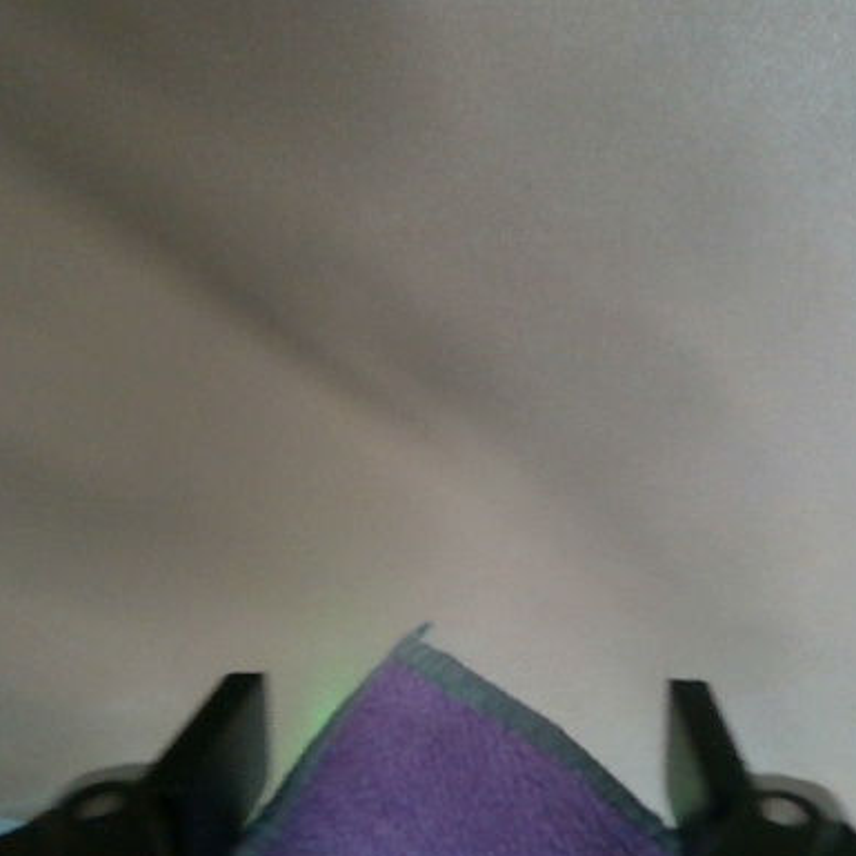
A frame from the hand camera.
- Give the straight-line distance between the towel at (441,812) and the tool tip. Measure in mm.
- 15 millimeters.
